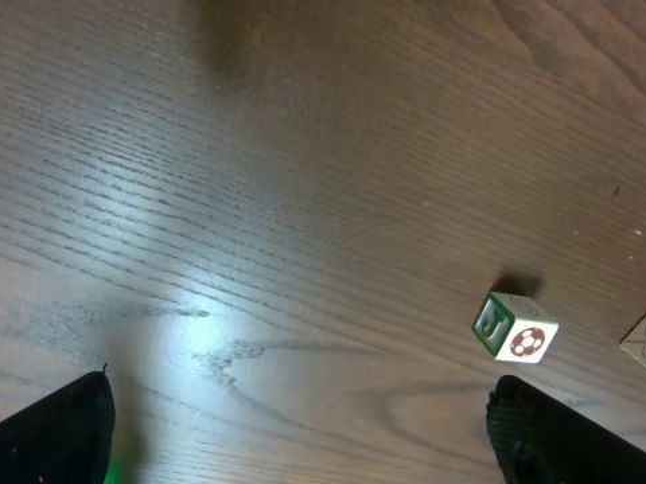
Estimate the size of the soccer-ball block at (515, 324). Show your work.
True size ≈ 4.2 cm
Endpoints: (498, 360), (529, 298)
Apparent size = √((529 − 498)² + (360 − 298)²) = 69 px
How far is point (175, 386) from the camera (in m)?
0.259
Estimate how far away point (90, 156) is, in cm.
19.5
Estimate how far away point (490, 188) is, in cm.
23.6
